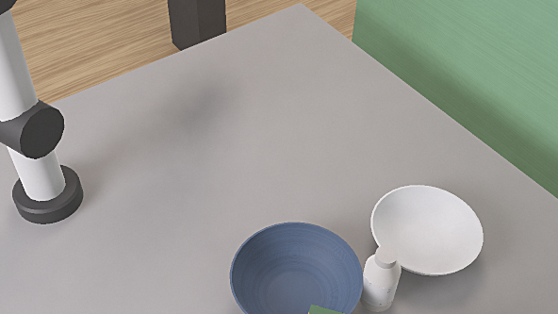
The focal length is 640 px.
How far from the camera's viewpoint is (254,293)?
0.93m

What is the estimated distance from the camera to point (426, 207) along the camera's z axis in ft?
3.43

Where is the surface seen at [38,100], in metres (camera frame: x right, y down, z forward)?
(-0.338, -0.079, 0.910)

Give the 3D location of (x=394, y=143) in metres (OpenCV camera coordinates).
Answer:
(0.209, -0.024, 1.165)

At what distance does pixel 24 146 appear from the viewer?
0.89 m

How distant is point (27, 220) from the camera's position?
1019 millimetres

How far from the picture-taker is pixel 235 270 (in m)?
0.91

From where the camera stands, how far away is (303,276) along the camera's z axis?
3.151 ft

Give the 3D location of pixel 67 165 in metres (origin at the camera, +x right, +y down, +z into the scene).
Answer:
(-0.363, 0.015, 1.110)

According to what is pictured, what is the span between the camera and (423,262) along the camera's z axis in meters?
0.98

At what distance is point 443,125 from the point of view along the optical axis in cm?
120.1

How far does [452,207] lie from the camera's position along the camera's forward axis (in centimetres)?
103.0
